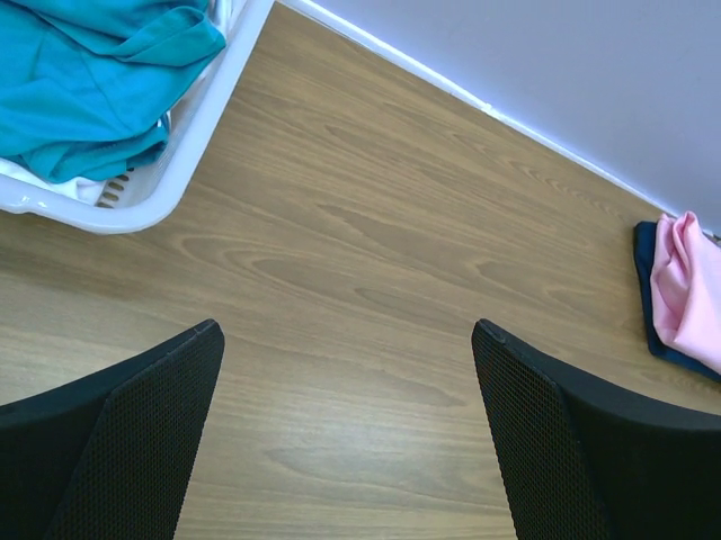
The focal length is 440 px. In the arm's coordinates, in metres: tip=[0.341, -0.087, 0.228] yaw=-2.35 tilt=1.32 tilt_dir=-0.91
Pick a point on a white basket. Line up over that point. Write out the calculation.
White basket: at (136, 214)
Spot straight below the gripper: (221, 404)
Gap right in the picture ≈ -0.076 m
Gap up in the picture ≈ 0.081 m
Picture right, in the arm's axes = (cos(yaw), sin(yaw)) = (cos(-2.35), sin(-2.35)) = (-0.703, -0.711)
Picture up, in the arm's axes = (-sin(yaw), cos(yaw)) = (0.711, -0.703)
Move = gap right · picture right + gap up · picture up = -0.076 · (-0.703, -0.711) + 0.081 · (0.711, -0.703) = (0.111, -0.003) m
Goal = tip + move = (0.341, -0.087) + (0.111, -0.003) = (0.452, -0.090) m
Distance to move = √(0.111² + (-0.003)²) = 0.111 m
Lined up already (within 0.02 m)? 0.111 ≥ 0.02, so no
